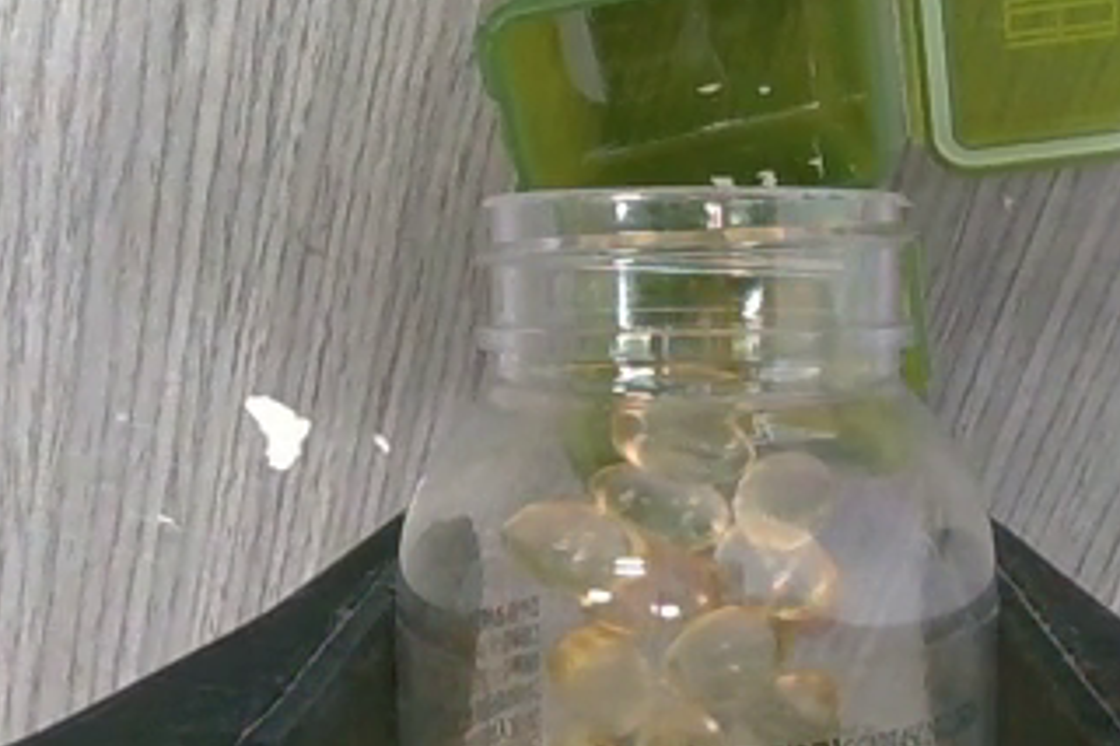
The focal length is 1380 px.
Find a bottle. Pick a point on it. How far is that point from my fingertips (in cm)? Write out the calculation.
Where the fingertips would meet: pixel (699, 534), depth ≈ 14.9 cm
Bottle: pixel (694, 614), depth ≈ 9.8 cm
Forward = object depth - fingertip depth = 9.8 - 14.9 = -5.1 cm
Right of the fingertips ≈ 0.0 cm
Down from the fingertips ≈ 0.0 cm
Total distance = sqrt(forward^2 + right^2 + down^2) = sqrt((-5.1)^2 + 0.0^2 + 0.0^2) = 5.1 cm
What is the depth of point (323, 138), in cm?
15.4
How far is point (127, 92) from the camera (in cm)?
14.8
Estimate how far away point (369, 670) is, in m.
0.107
